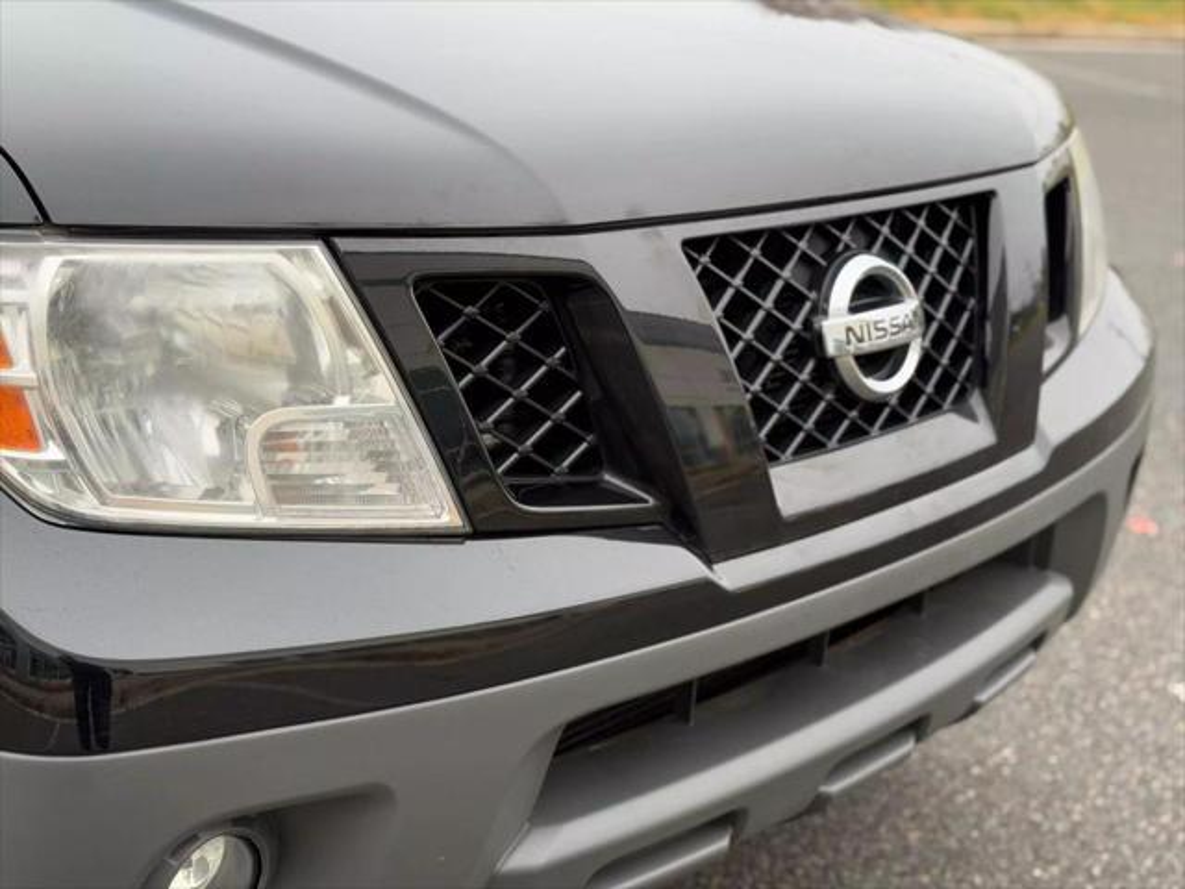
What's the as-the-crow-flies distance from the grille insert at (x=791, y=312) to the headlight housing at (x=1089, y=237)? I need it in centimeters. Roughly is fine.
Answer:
Around 57 cm.
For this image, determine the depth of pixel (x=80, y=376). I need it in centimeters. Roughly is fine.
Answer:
Depth: 168 cm.
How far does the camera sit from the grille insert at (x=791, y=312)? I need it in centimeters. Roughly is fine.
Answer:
Looks like 195 cm.
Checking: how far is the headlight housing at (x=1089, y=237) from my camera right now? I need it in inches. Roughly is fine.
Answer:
I'd estimate 93 in.
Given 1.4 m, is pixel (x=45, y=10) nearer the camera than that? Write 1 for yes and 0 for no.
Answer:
0
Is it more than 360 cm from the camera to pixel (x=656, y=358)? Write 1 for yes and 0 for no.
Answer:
0
